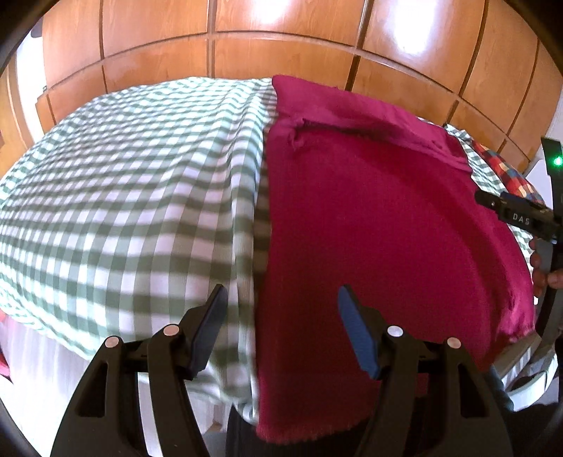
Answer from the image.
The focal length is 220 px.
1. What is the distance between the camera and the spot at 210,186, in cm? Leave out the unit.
18.9
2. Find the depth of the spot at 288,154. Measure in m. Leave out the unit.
0.223
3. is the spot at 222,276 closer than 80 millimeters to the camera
no
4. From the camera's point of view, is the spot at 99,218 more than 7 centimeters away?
yes
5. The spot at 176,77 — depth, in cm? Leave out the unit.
44.8
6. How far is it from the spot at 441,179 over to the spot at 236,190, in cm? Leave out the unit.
29.4
